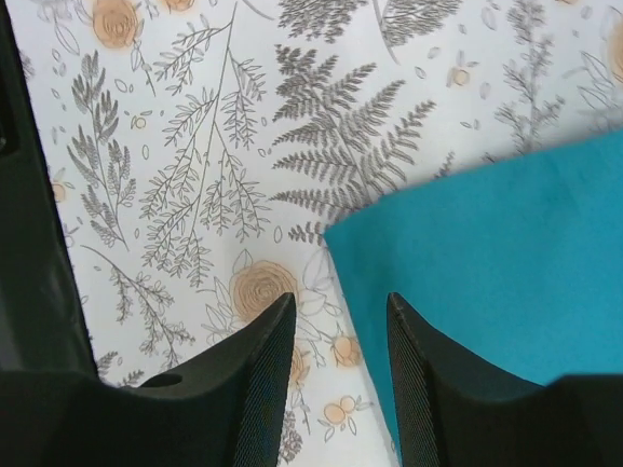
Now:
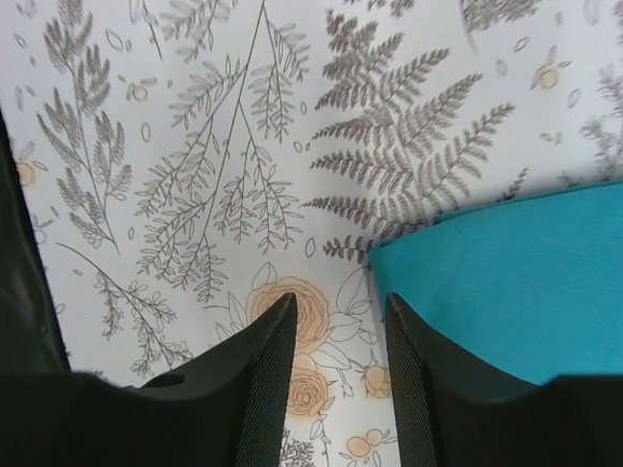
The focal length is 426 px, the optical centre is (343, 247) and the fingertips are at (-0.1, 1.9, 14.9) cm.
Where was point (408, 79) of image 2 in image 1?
[344, 90]
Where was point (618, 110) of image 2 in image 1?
[525, 96]
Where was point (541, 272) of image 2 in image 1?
[468, 236]
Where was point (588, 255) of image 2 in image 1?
[510, 218]
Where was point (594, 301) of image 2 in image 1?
[519, 257]
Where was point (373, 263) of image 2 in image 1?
[330, 244]
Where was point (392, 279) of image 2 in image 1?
[346, 257]
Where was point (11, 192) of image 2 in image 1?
[48, 207]
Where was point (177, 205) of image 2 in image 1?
[171, 207]
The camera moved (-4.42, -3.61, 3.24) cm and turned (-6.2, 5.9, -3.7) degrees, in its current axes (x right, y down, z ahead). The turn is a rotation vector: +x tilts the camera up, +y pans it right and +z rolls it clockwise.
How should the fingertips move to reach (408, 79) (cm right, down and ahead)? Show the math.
Match in image 1: (344, 90)
Lens distortion: small
Corrected for the turn = (344, 90) rotated by (6.2, -5.9, 3.7) degrees = (311, 33)
Parallax in x = 311 − 408 = -97 px
Pixels from centre = 311 − 343 = -32 px
Depth = (focal length × move right − pixels from centre × move ahead) / parallax = (426 × (-4.42) − (-32) × 3.24) / (-97) = (-1882.92 − (-103.68)) / (-97) = -1779.24 / (-97) = 18.3 cm
Right of the camera = (x − centre x) × depth / focal length = (408 − 343) × 18.3 / 426 = 2.8 cm
Down from the camera = (y − centre y) × depth / focal length = (79 − 247) × 18.3 / 426 = -7.2 cm
From the fingertips = (right, down, depth) − fingertips = (2.8, -7.2, 18.3) − (-0.1, 1.9, 14.9) = (2.9, -9.1, 3.4) cm
Between the fingers? no
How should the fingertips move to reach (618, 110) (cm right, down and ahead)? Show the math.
Match in image 1: (525, 96)
Lens distortion: small
Corrected for the turn = (525, 96) rotated by (6.2, -5.9, 3.7) degrees = (492, 60)
Parallax in x = 492 − 618 = -126 px
Pixels from centre = 492 − 343 = 149 px
Depth = (focal length × move right − pixels from centre × move ahead) / parallax = (426 × (-4.42) − 149 × 3.24) / (-126) = (-1882.92 − 482.76) / (-126) = -2365.68 / (-126) = 18.8 cm
Right of the camera ≈ 12.3 cm
Down from the camera ≈ -6.1 cm
From the fingertips = (right, down, depth) − fingertips = (12.3, -6.1, 18.8) − (-0.1, 1.9, 14.9) = (12.4, -8.0, 3.9) cm
Between the fingers? no
